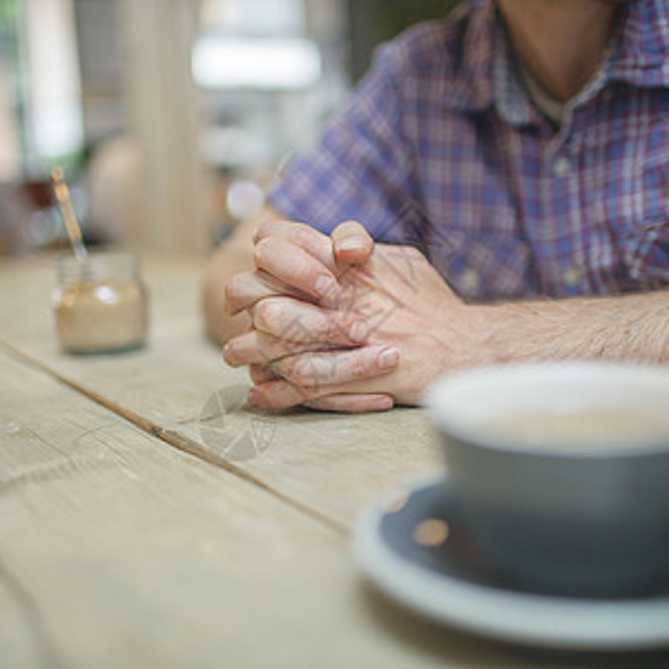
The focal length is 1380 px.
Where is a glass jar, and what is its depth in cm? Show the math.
Position in the image: (101, 302)
Endpoints: (90, 253), (110, 351)
Span in the image = √((110 - 90)² + (351 - 253)²) = 100 px
True span ≈ 6.7 cm
Depth = focal length · true span / span in the image = 1380 · 6.7 / 100 = 92.5 cm
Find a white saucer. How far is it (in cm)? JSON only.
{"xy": [576, 618], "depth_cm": 47.5}
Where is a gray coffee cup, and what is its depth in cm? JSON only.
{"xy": [600, 473], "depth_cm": 47.8}
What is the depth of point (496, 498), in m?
0.493
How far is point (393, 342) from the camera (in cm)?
74.9
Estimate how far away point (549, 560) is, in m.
0.494
